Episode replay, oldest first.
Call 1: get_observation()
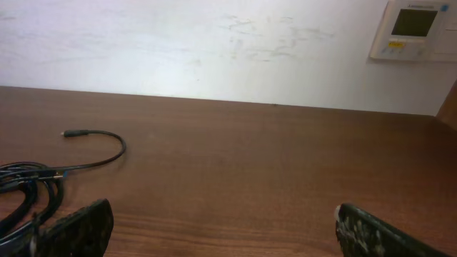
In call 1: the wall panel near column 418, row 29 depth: 51.4 cm
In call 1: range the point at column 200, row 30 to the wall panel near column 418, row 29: 49.0 cm
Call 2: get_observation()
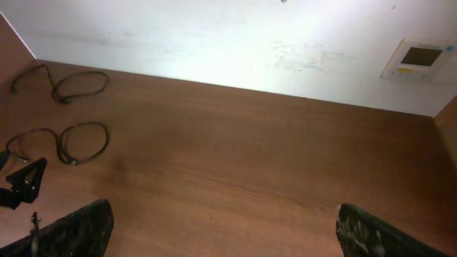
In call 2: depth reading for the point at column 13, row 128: 76.8 cm
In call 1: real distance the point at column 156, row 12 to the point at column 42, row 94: 36.9 cm
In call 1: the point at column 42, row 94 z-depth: 59.4 cm
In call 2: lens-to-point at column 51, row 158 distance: 69.4 cm
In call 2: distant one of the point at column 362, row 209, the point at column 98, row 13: the point at column 98, row 13
